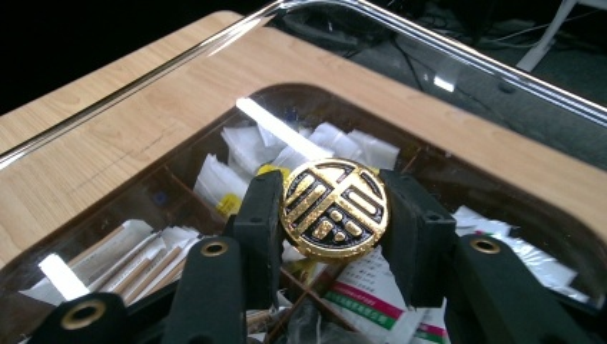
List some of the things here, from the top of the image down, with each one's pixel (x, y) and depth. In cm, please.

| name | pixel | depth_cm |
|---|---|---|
| white paper packet | [327, 135] | 23.8 |
| white paper packet | [246, 145] | 23.2 |
| white paper packet | [378, 154] | 23.0 |
| white paper packet | [216, 184] | 21.2 |
| brown compartment tray | [161, 195] | 21.1 |
| transparent plastic lid | [115, 197] | 19.0 |
| white paper packet | [554, 275] | 17.7 |
| white paper packet | [367, 294] | 17.5 |

